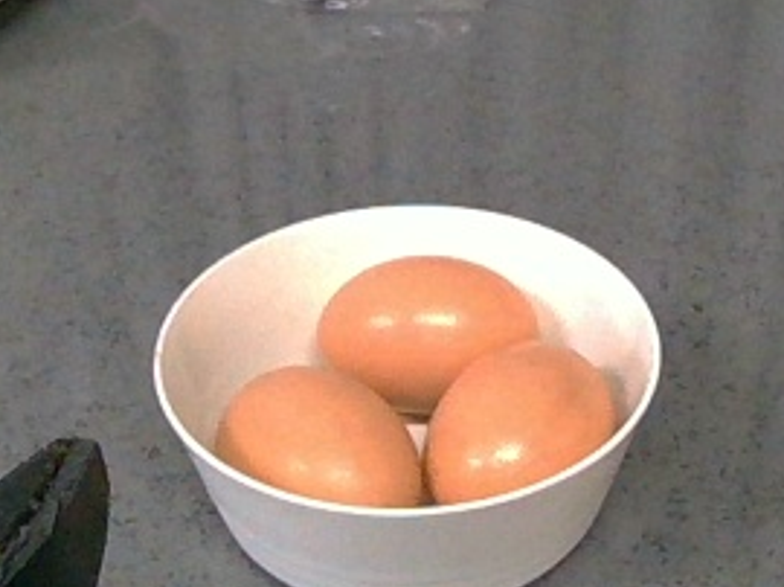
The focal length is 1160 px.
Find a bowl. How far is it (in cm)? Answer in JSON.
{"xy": [434, 559], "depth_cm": 24.1}
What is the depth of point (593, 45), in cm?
57.0
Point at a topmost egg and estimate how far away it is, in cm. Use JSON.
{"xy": [413, 318], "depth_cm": 29.3}
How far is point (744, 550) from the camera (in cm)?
28.0
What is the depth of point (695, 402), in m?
0.33
